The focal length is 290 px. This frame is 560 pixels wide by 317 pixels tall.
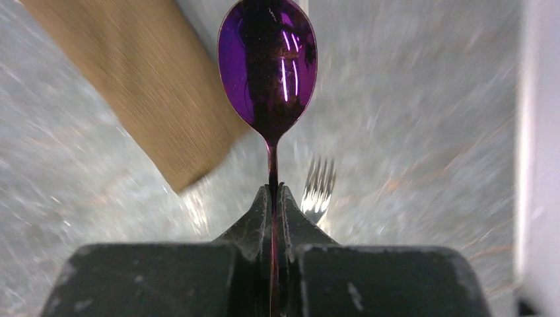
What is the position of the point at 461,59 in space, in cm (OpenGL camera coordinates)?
(13.8, 7.6, -21.3)

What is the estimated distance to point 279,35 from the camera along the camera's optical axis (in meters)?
0.106

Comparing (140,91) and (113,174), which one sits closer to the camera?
(140,91)

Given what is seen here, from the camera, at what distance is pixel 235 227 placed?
0.091 meters

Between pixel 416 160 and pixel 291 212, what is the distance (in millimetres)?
171

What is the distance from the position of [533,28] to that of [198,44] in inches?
9.50

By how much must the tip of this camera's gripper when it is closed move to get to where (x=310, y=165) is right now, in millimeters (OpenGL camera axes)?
(28, 12, -90)

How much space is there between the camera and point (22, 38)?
22.1cm

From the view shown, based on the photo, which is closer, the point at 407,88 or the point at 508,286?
the point at 407,88

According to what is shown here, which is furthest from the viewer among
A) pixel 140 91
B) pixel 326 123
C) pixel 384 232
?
pixel 384 232

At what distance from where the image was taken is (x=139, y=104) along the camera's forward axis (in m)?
0.204

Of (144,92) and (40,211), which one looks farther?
(40,211)

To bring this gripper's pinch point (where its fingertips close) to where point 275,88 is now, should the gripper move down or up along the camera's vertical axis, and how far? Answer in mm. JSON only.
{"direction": "up", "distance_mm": 45}

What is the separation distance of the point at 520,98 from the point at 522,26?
5.2 cm

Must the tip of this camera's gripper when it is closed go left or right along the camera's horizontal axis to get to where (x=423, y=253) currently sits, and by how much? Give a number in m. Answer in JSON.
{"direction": "right", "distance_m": 0.019}

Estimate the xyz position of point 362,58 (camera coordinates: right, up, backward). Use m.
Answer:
(0.064, 0.077, -0.216)

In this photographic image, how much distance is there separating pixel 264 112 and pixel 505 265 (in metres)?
0.280

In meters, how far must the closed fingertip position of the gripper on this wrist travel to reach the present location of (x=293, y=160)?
0.092

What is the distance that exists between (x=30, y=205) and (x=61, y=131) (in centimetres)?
8.2

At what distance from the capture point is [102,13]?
19.1 centimetres

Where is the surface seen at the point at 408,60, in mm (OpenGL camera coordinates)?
(98, 75, -215)

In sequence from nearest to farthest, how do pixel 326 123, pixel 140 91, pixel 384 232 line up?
pixel 140 91 < pixel 326 123 < pixel 384 232

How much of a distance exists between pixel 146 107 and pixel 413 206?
0.751ft

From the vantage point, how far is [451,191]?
0.241 meters

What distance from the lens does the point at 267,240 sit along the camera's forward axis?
80 millimetres

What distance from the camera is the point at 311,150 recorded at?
0.236 metres

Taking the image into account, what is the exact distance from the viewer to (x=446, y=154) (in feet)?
0.763
